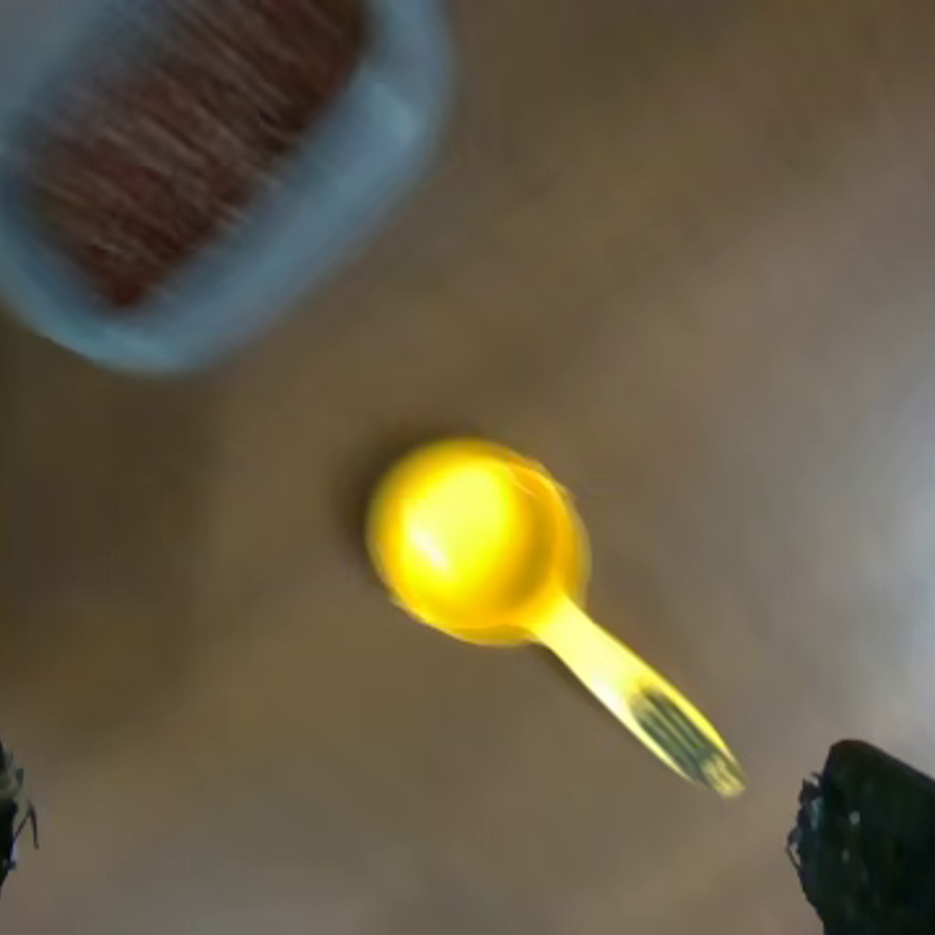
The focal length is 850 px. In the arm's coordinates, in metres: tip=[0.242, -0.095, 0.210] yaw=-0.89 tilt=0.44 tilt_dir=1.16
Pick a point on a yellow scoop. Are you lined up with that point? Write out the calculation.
Yellow scoop: pixel (473, 528)
Where the gripper would land: (546, 540)
Error right in the image ≈ -0.027 m
Error up in the image ≈ 0.004 m
Image right, in the arm's axes = (cos(yaw), sin(yaw)) = (cos(-0.89), sin(-0.89)) = (0.629, -0.777)
Image up, in the arm's axes = (-sin(yaw), cos(yaw)) = (0.777, 0.629)
Move = error right · image right + error up · image up = -0.027 · (0.629, -0.777) + 0.004 · (0.777, 0.629) = (-0.014, 0.023) m
Target = tip + move = (0.242, -0.095) + (-0.014, 0.023) = (0.228, -0.072) m
Distance to move = √((-0.014)² + 0.023²) = 0.027 m
Lined up (within 0.02 m)? 0.027 ≥ 0.02, so no
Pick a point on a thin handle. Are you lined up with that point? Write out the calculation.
Thin handle: pixel (624, 684)
Where the gripper would land: (546, 540)
Error right in the image ≈ 0.029 m
Error up in the image ≈ -0.052 m
Image right, in the arm's axes = (cos(yaw), sin(yaw)) = (cos(-0.89), sin(-0.89)) = (0.629, -0.777)
Image up, in the arm's axes = (-sin(yaw), cos(yaw)) = (0.777, 0.629)
Move = error right · image right + error up · image up = 0.029 · (0.629, -0.777) + (-0.052) · (0.777, 0.629) = (-0.022, -0.055) m
Target = tip + move = (0.242, -0.095) + (-0.022, -0.055) = (0.220, -0.150) m
Distance to move = √((-0.022)² + (-0.055)²) = 0.059 m
Lined up (within 0.02 m)? 0.059 ≥ 0.02, so no
